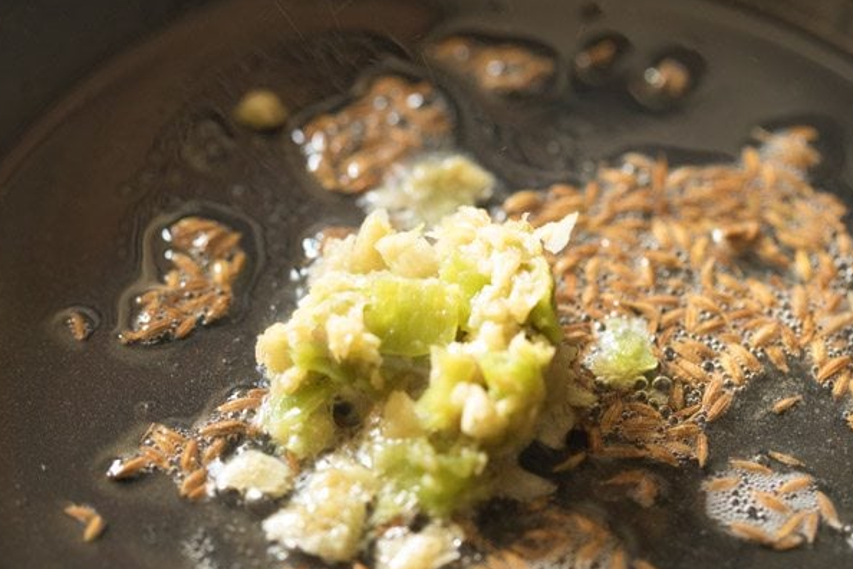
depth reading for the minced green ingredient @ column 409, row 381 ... 23.3 centimeters
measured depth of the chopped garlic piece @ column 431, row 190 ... 26.4 centimeters
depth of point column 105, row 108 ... 27.7 centimeters
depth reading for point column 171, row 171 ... 26.8 centimeters
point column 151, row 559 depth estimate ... 23.3 centimeters
